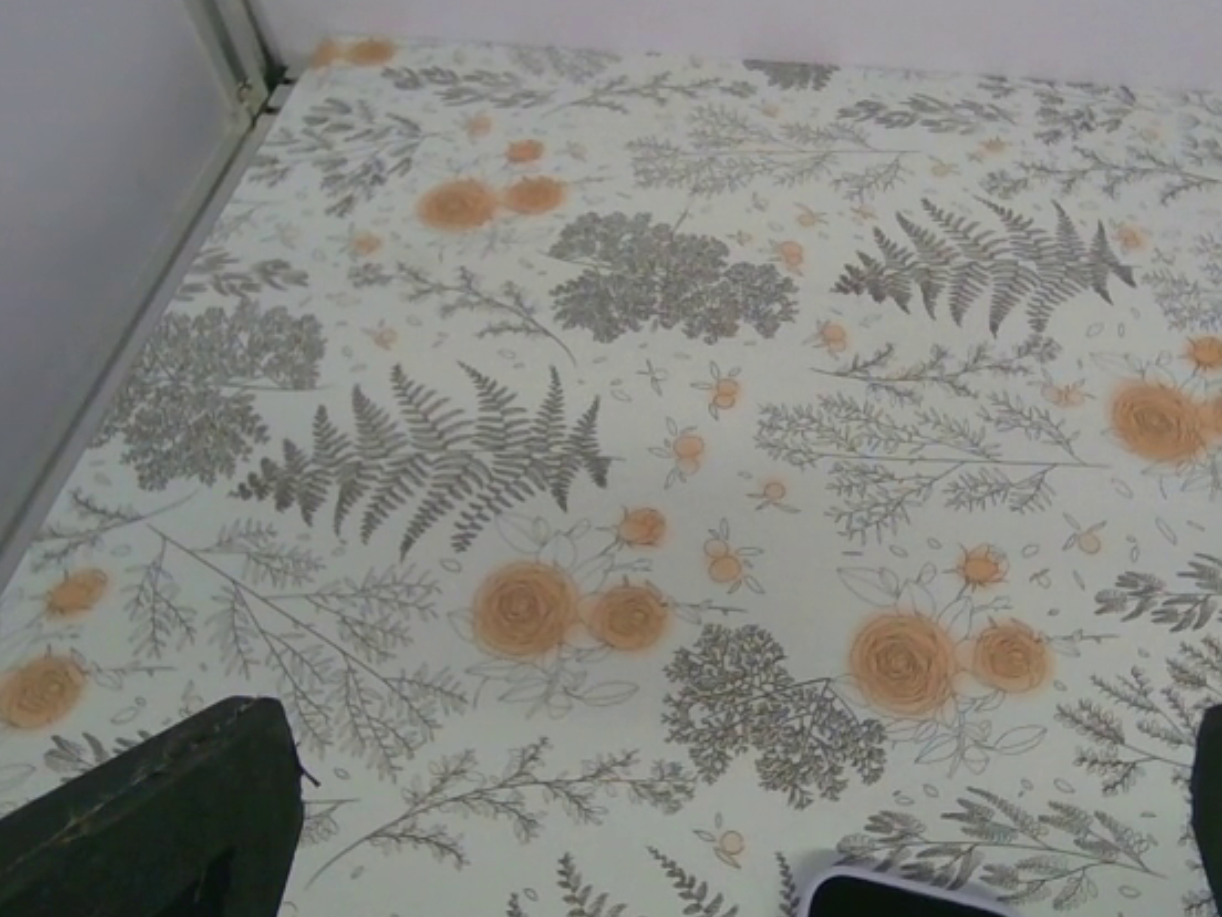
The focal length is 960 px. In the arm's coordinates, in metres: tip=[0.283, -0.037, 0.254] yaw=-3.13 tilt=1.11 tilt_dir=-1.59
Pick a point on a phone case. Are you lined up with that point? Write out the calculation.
Phone case: pixel (840, 871)
Where the gripper would land if lowered straight down: below the image
Error right in the image ≈ 0.040 m
Error up in the image ≈ 0.041 m
Image right, in the arm's axes = (cos(yaw), sin(yaw)) = (cos(-3.13), sin(-3.13)) = (-1.000, -0.012)
Image up, in the arm's axes = (-sin(yaw), cos(yaw)) = (0.012, -1.000)
Move = error right * image right + error up * image up = 0.040 * (-1.000, -0.012) + 0.041 * (0.012, -1.000) = (-0.040, -0.041) m
Target = tip + move = (0.283, -0.037) + (-0.040, -0.041) = (0.243, -0.078) m
Length of the move = sqrt((-0.040)^2 + (-0.041)^2) = 0.057 m
Lined up (within 0.02 m)? 0.057 >= 0.02, so no
